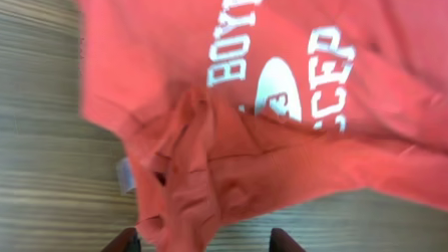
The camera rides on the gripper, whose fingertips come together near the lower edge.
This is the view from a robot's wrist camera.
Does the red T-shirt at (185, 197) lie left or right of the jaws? Left, as far as I can tell.
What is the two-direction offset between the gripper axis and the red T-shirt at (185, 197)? You'd move 1.8cm to the left and 10.7cm down.
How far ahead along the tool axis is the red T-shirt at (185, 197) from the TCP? It's 15.8cm.
